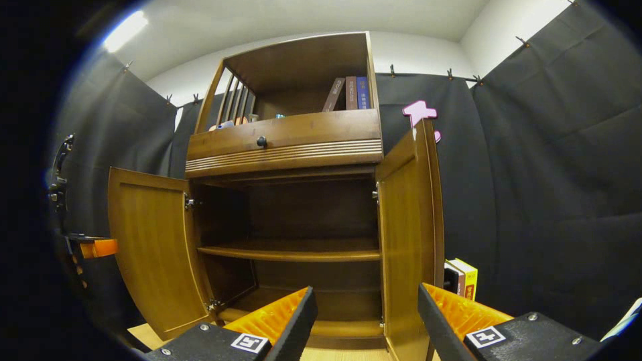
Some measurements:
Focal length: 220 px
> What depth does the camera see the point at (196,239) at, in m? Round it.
0.57 metres, roughly.
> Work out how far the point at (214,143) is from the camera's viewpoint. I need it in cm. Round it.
That's 57 centimetres.
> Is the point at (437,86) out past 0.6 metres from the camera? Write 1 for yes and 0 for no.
1
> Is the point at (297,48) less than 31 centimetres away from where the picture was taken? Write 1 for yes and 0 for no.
0
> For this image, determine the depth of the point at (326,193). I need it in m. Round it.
Somewhere near 0.88 metres.
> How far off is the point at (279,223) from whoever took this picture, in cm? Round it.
The point at (279,223) sits about 91 centimetres away.
